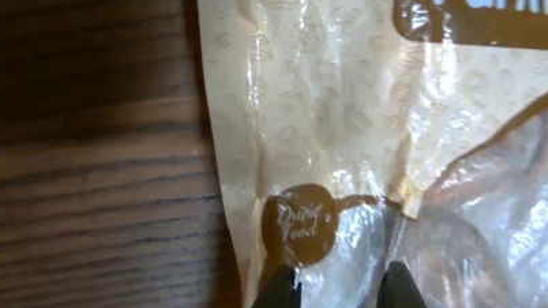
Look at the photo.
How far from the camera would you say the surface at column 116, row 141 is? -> Around 116 mm.
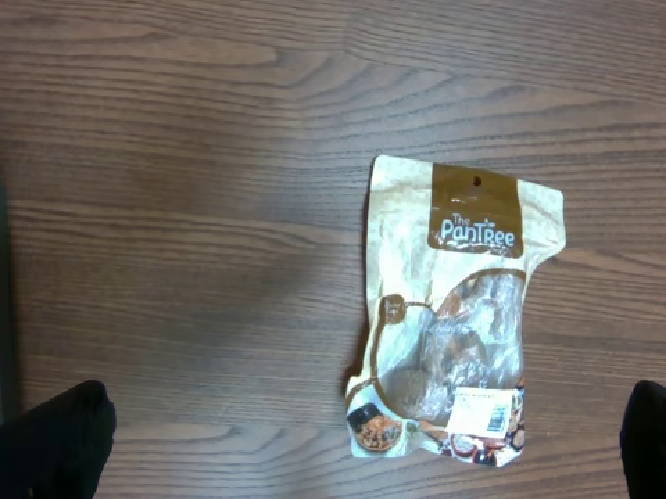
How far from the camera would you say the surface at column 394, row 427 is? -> Around 335 mm.
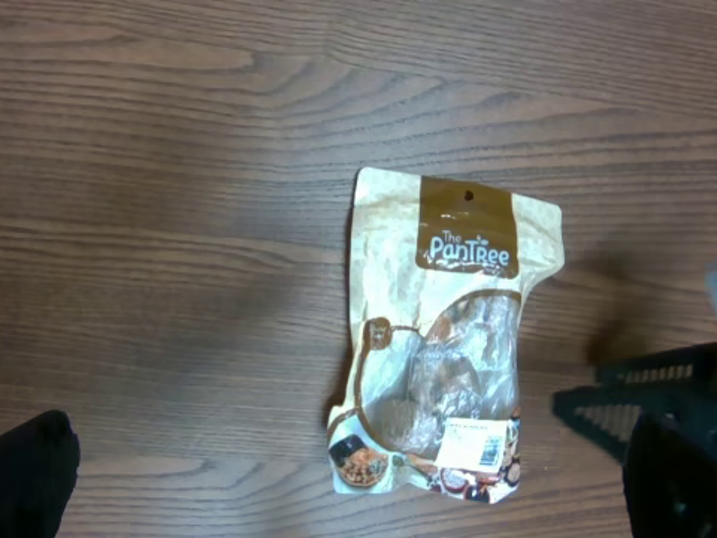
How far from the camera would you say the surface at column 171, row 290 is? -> Around 321 mm.
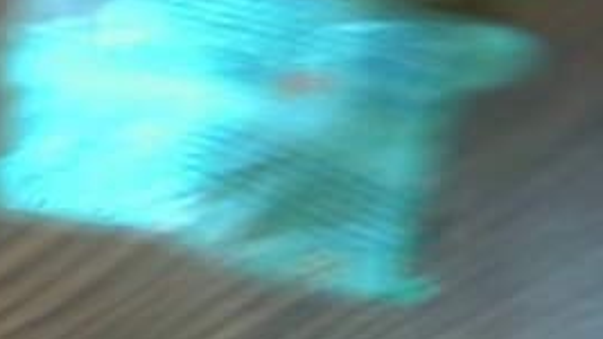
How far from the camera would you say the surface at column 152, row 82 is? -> Around 201 mm.
